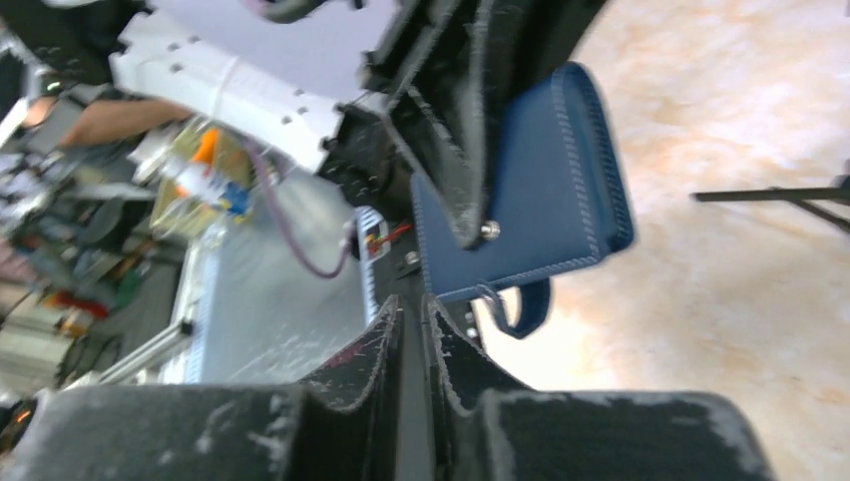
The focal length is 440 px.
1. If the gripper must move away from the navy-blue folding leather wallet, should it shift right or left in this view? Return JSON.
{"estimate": "left"}
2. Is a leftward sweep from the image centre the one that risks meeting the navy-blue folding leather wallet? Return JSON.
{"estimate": "no"}
